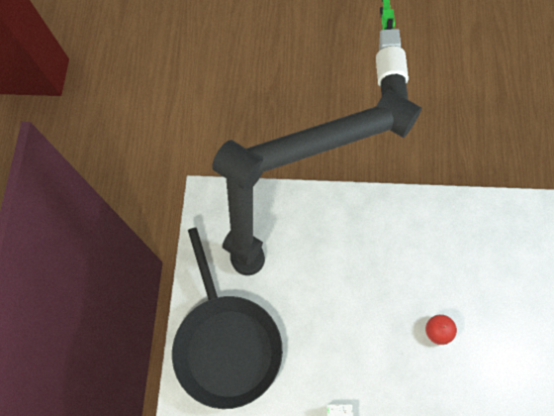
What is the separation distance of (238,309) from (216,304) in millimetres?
53

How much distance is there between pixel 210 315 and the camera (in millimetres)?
1257

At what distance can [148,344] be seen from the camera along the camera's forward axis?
209.7 cm

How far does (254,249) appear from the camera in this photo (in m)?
1.173

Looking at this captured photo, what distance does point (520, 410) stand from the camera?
45.38 inches

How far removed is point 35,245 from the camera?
124.4cm

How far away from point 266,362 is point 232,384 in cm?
8.7

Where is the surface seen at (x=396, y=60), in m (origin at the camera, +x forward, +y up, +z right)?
(1.011, 0.262, 0.213)

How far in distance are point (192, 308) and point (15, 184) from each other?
45.5cm

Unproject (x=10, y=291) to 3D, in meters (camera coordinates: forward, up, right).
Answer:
(1.149, -0.172, -0.546)

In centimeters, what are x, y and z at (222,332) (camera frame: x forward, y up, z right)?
(124.7, -27.9, -12.4)

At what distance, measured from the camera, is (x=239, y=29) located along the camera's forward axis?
2.639 metres

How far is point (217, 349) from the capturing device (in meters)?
1.234

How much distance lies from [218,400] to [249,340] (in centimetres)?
14.5

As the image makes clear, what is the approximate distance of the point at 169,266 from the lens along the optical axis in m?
2.243

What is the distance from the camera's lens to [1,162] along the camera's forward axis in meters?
2.459
